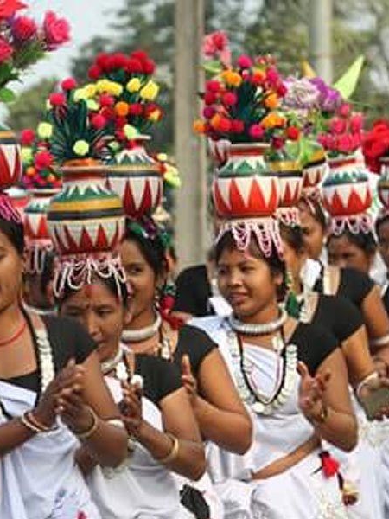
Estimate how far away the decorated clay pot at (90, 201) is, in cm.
765.2
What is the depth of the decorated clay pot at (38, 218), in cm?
985.9
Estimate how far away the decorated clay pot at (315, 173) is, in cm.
1116.4
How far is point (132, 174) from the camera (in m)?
8.51
